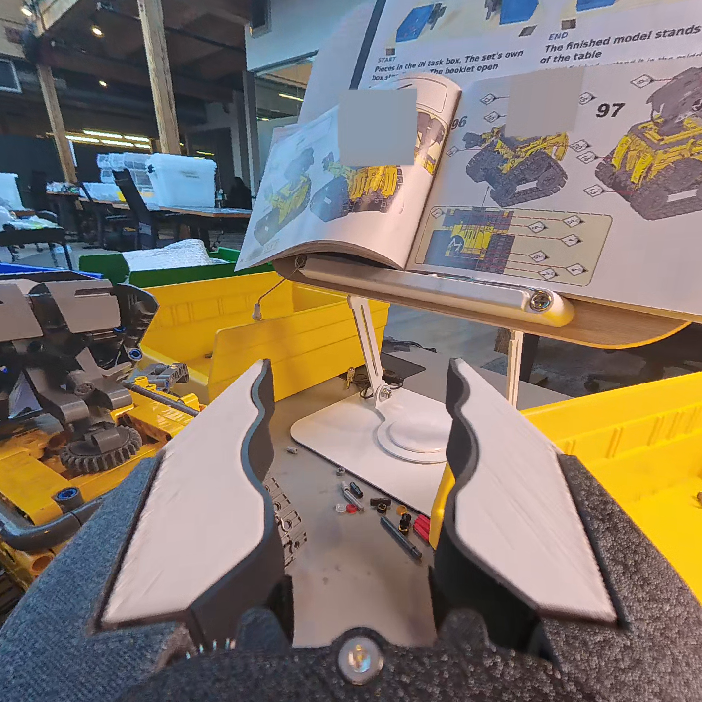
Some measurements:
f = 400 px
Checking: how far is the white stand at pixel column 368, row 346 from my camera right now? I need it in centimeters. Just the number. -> 40.3
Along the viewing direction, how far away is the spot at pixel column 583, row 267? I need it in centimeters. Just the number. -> 22.1
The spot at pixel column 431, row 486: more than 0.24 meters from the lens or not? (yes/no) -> Yes.
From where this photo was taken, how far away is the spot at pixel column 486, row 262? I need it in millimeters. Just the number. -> 251
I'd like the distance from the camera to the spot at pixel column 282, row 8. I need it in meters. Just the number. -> 5.186
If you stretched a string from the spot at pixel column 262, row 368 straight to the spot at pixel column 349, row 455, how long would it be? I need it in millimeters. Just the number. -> 243
